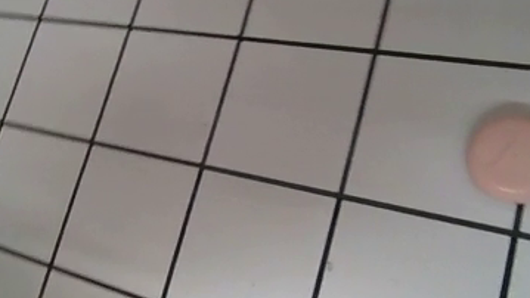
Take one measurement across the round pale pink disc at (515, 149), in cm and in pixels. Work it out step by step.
Actual span: about 4.7 cm
Edge pixels: (515, 117), (515, 202)
Span in pixels = 202 - 117 = 85 px
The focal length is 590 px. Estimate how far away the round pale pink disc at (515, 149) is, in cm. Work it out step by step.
Depth = focal length * actual span / span in pixels = 590 * 4.7 / 85 = 32.6 cm
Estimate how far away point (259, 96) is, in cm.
41.2
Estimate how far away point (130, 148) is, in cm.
44.4
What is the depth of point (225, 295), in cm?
38.0
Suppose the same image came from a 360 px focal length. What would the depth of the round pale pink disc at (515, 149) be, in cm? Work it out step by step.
Depth = focal length * actual span / span in pixels = 360 * 4.7 / 85 = 19.9 cm
